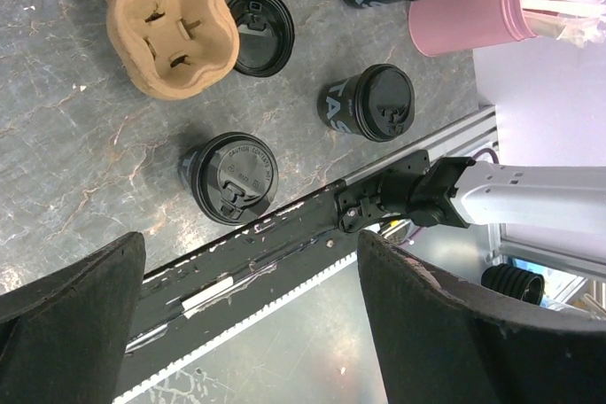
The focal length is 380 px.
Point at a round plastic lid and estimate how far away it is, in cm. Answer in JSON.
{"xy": [387, 89], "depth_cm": 43.5}
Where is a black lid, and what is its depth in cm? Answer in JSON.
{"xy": [236, 178], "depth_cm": 36.1}
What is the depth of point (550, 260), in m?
0.73
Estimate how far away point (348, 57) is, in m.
0.53
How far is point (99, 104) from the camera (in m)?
0.39
